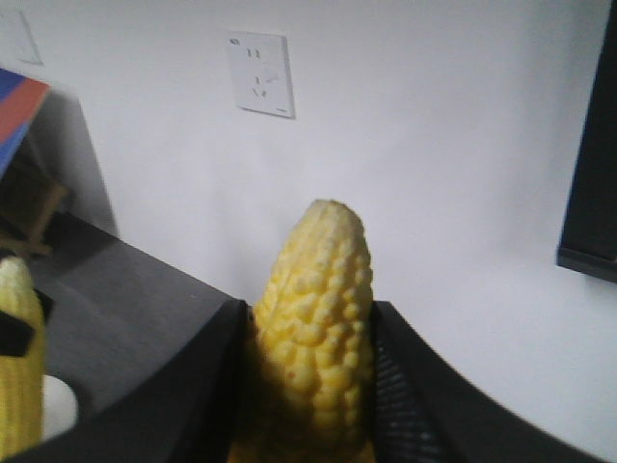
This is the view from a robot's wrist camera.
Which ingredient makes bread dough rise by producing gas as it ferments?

Yeast

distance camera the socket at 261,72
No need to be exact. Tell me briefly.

It's 543 millimeters away.

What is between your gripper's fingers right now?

A yellow, elongated object

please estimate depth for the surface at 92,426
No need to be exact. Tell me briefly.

Around 65 millimeters.

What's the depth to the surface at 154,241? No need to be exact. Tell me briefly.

Looks like 939 millimeters.

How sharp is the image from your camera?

It is rather soft and blurry overall.

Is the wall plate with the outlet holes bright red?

No, it's white

